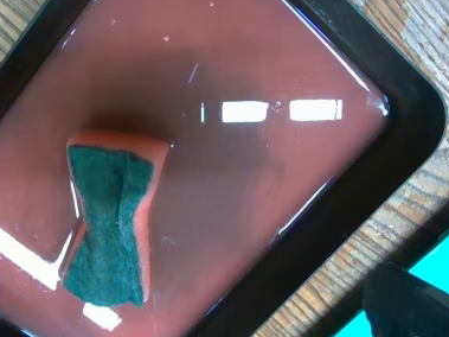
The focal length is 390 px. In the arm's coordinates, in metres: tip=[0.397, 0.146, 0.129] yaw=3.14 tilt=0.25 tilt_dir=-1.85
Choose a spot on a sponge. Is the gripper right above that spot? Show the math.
Sponge: at (115, 159)
Going straight down, the gripper lands at: (164, 154)
Offset right in the picture ≈ -0.026 m
Offset up in the picture ≈ 0.003 m
Picture right, in the arm's axes = (cos(yaw), sin(yaw)) = (cos(3.14), sin(3.14)) = (-1.000, 0.002)
Picture up, in the arm's axes = (-sin(yaw), cos(yaw)) = (-0.002, -1.000)
Move = offset right × picture right + offset up × picture up = -0.026 × (-1.000, 0.002) + 0.003 × (-0.002, -1.000) = (0.026, -0.003) m
Target = tip + move = (0.397, 0.146) + (0.026, -0.003) = (0.423, 0.143) m
Distance to move = √(0.026² + (-0.003)²) = 0.026 m
Lined up (within 0.02 m)? 0.026 ≥ 0.02, so no
